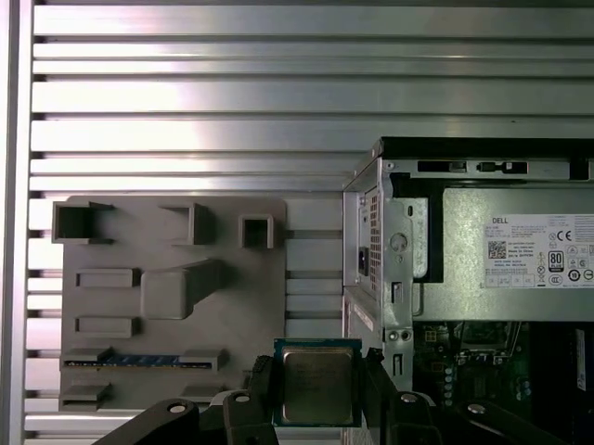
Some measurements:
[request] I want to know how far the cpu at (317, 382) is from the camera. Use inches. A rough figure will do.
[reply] 6 inches.
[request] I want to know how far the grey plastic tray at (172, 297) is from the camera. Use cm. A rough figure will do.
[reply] 22 centimeters.
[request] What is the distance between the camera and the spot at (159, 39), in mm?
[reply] 376 millimeters.
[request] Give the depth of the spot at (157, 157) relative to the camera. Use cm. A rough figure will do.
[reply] 37 centimeters.
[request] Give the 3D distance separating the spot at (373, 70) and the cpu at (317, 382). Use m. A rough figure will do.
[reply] 0.32 meters.
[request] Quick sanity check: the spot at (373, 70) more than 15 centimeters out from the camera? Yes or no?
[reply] Yes.
